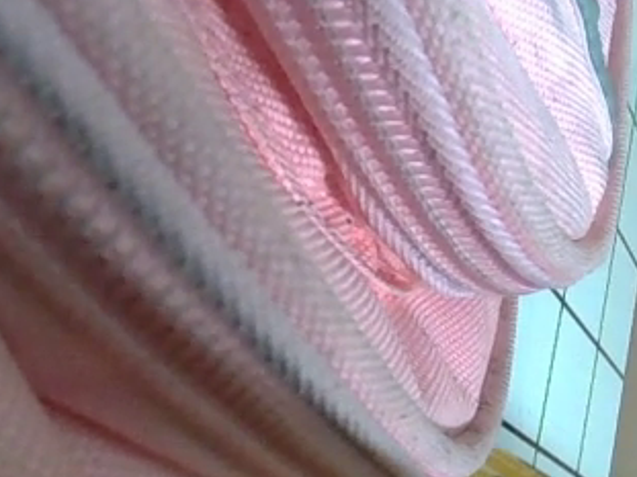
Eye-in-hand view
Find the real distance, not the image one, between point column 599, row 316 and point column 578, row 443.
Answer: 0.10 metres.
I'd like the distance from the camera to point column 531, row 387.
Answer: 0.52 metres.
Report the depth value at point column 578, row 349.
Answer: 0.60 metres.
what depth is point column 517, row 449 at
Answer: 0.50 metres.
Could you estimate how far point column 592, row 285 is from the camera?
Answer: 0.62 metres.
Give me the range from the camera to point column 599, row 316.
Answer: 0.64 metres.
